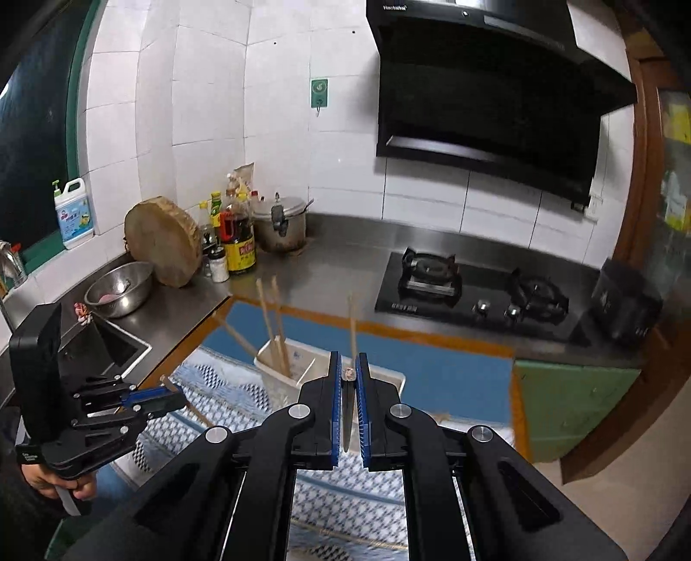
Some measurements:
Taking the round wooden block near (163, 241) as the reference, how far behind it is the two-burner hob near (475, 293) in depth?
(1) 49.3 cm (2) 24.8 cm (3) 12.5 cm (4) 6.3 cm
3
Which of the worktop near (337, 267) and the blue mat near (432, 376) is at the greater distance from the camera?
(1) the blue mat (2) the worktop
2
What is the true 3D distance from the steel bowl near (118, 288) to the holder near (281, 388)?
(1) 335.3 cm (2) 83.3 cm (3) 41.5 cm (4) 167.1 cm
2
